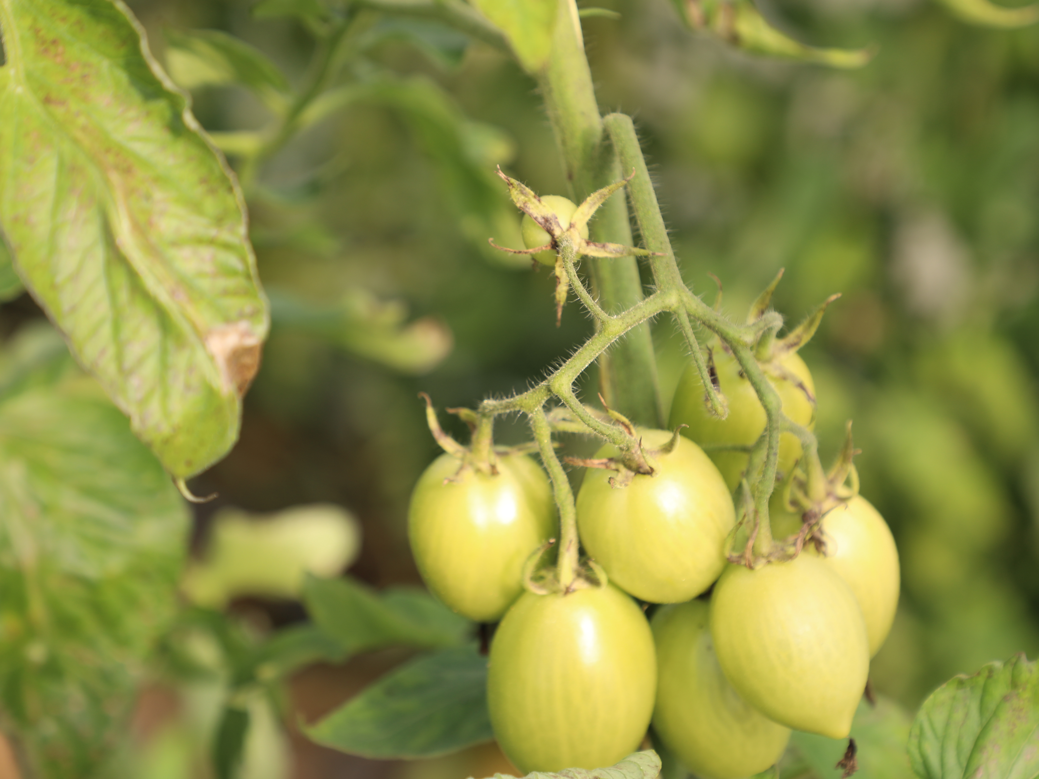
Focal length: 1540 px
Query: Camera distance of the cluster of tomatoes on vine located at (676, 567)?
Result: 33.5 centimetres
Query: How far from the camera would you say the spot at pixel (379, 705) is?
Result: 40.7 centimetres
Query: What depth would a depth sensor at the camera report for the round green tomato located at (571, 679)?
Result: 33.0 centimetres
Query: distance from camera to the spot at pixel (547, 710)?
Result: 33.6 centimetres
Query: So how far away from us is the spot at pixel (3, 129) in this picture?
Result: 32.3 centimetres
